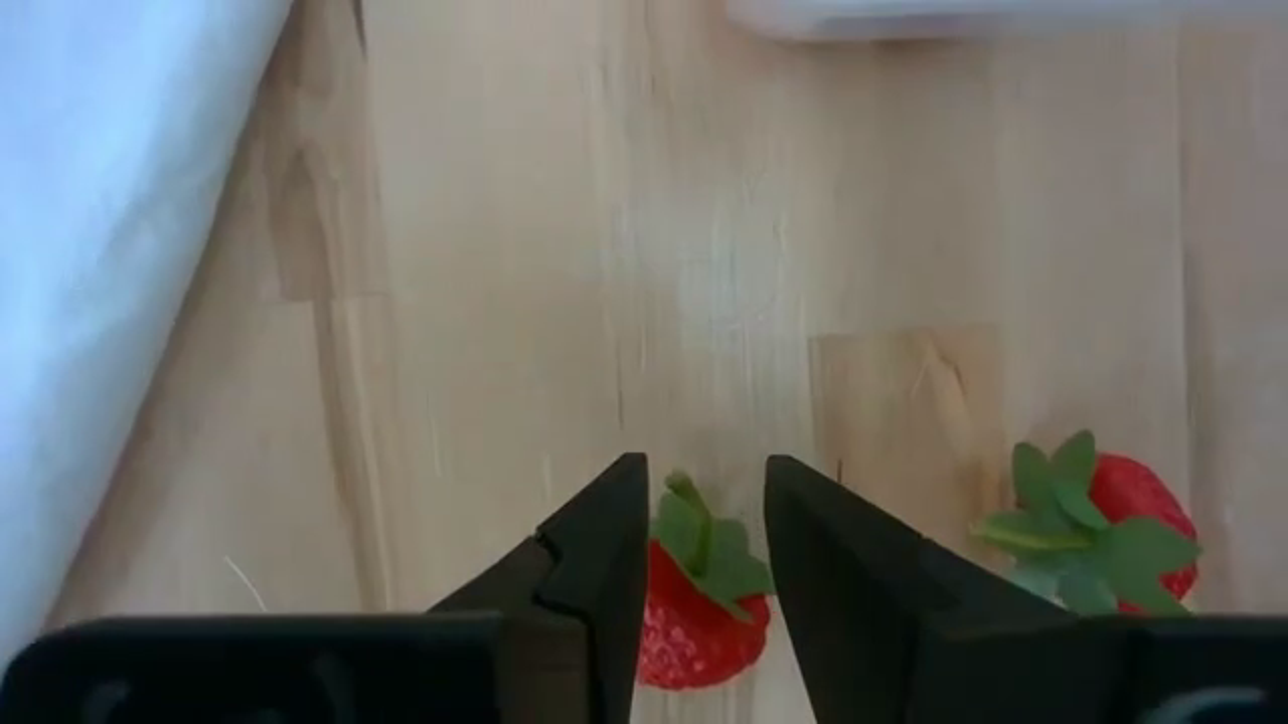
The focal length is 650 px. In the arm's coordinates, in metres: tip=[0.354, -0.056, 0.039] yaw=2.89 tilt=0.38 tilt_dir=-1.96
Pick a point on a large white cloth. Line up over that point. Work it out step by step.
Large white cloth: pixel (131, 73)
Going straight down, the gripper lands at: (689, 460)
Gap right in the picture ≈ -0.104 m
Gap up in the picture ≈ 0.074 m
Picture right, in the arm's axes = (cos(yaw), sin(yaw)) = (cos(2.89), sin(2.89)) = (-0.969, 0.249)
Picture up, in the arm's axes = (-sin(yaw), cos(yaw)) = (-0.249, -0.969)
Move = gap right × picture right + gap up × picture up = -0.104 × (-0.969, 0.249) + 0.074 × (-0.249, -0.969) = (0.082, -0.098) m
Goal = tip + move = (0.354, -0.056) + (0.082, -0.098) = (0.436, -0.154) m
Distance to move = √(0.082² + (-0.098)²) = 0.128 m
Already lined up (within 0.02 m)? 0.128 ≥ 0.02, so no
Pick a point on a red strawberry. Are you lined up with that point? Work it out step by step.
Red strawberry: pixel (709, 582)
Going straight down, the gripper lands at: (689, 460)
Gap right in the picture ≈ 0.001 m
Gap up in the picture ≈ -0.020 m
Picture right, in the arm's axes = (cos(yaw), sin(yaw)) = (cos(2.89), sin(2.89)) = (-0.969, 0.249)
Picture up, in the arm's axes = (-sin(yaw), cos(yaw)) = (-0.249, -0.969)
Move = gap right × picture right + gap up × picture up = 0.001 × (-0.969, 0.249) + (-0.020) × (-0.249, -0.969) = (0.004, 0.020) m
Goal = tip + move = (0.354, -0.056) + (0.004, 0.020) = (0.358, -0.036) m
Distance to move = √(0.004² + 0.020²) = 0.02040 m
Lined up (within 0.02 m)? 0.02040 ≥ 0.02, so no
